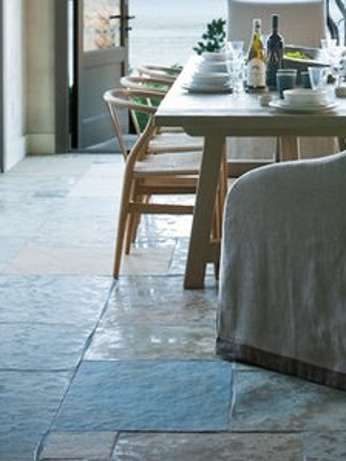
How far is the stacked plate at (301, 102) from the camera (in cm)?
424.2
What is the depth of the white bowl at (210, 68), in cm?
534.8
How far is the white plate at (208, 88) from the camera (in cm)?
483.6
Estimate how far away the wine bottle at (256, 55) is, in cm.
490.2
